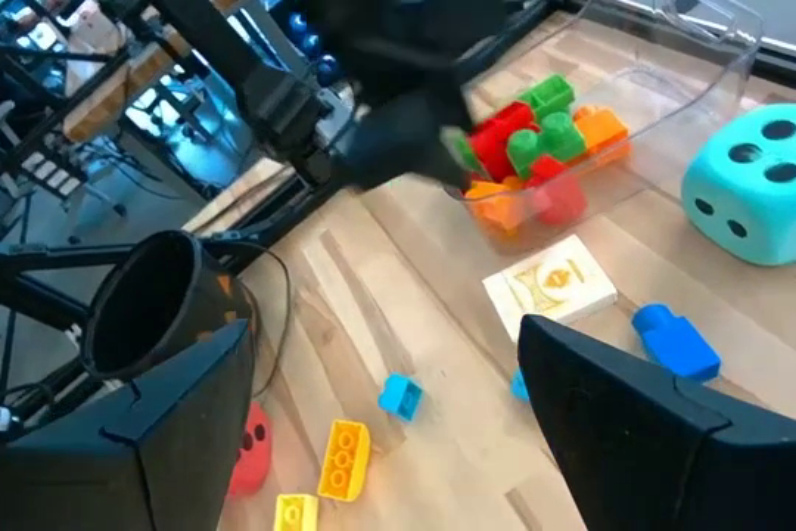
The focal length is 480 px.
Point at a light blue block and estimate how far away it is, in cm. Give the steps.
Pixel: (755, 177)
Edges: (753, 111), (753, 261)
Apparent size = 261 − 111 = 150 px
Physical size ≈ 10.6 cm
Depth = focal length × physical size / apparent size = 480 × 10.6 / 150 = 33.9 cm
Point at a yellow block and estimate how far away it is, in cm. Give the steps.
Pixel: (348, 441)
Edges: (338, 498), (354, 422)
Apparent size = √((354 − 338)² + (498 − 422)²) = 78 px
Physical size ≈ 6.5 cm
Depth = focal length × physical size / apparent size = 480 × 6.5 / 78 = 40.0 cm
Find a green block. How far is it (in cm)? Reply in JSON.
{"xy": [562, 139], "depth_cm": 42.3}
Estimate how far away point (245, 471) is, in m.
0.446
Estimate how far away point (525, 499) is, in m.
0.355
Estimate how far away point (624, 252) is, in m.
0.412
